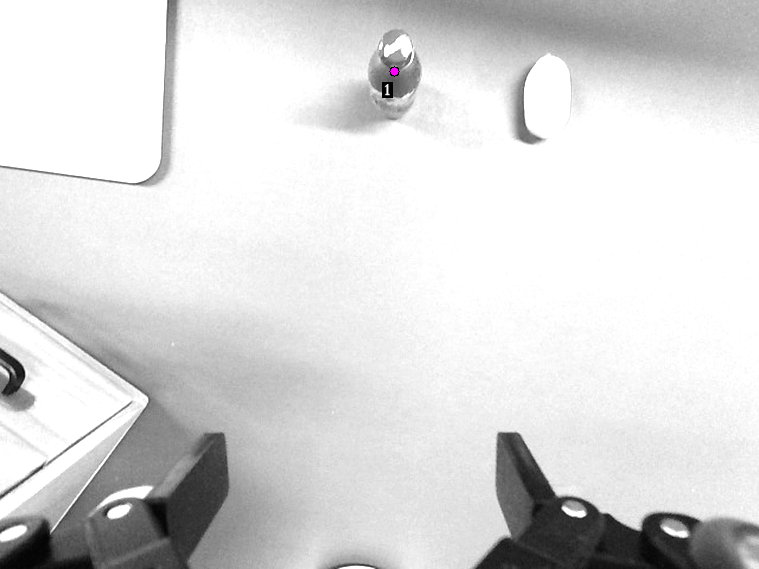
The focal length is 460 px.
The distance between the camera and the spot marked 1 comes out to 39 cm.
